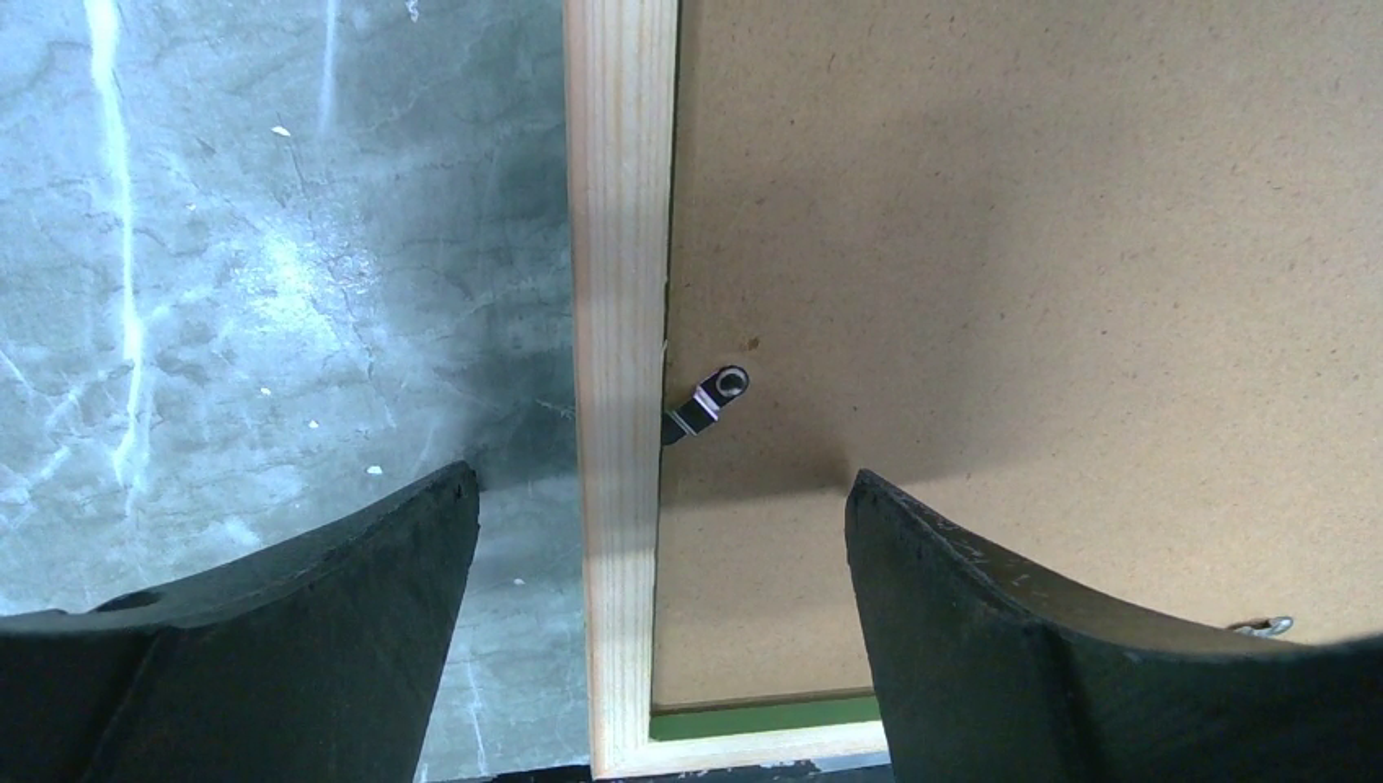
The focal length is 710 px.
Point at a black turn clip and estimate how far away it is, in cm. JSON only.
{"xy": [723, 387], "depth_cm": 13.7}
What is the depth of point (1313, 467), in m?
0.171
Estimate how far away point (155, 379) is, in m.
0.131
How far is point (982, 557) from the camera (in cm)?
9.6
